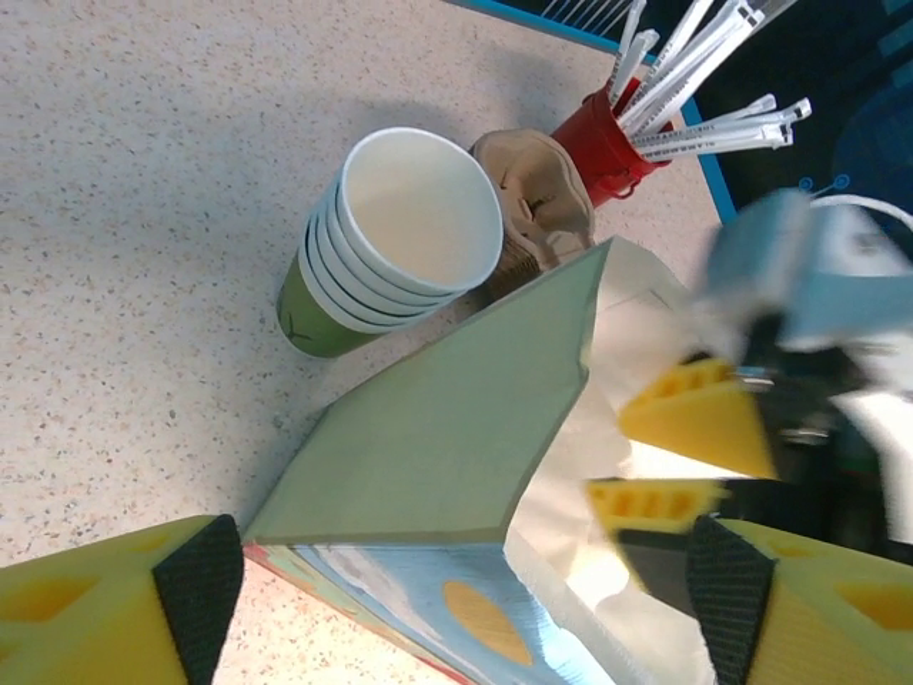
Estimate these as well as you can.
1. What forward advance puts the fingertips level with the brown moulded-pulp carrier near (535, 200) in inches? Leave out the unit.
16.1
2. What's the sideways correction so the jaws line up with the brown moulded-pulp carrier near (535, 200) in inches? Leave out the unit. Use signs: + is right.
2.3
